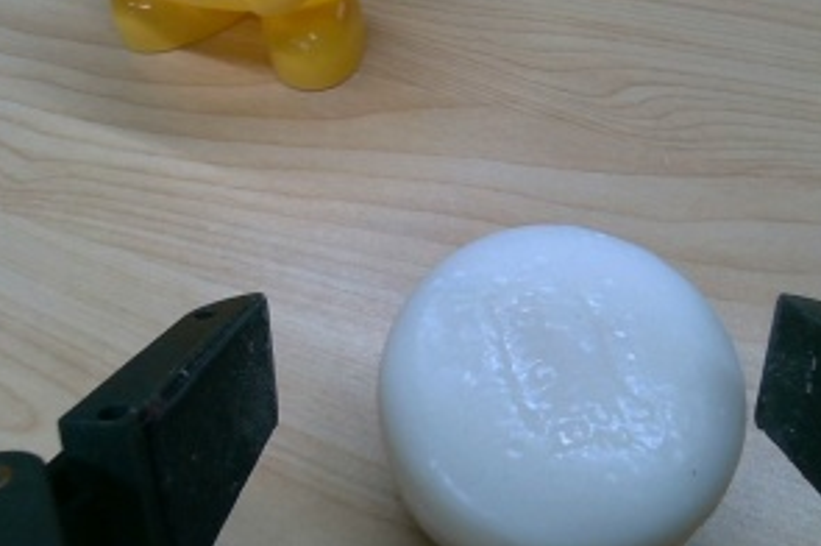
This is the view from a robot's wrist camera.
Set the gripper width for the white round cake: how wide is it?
6.1 cm
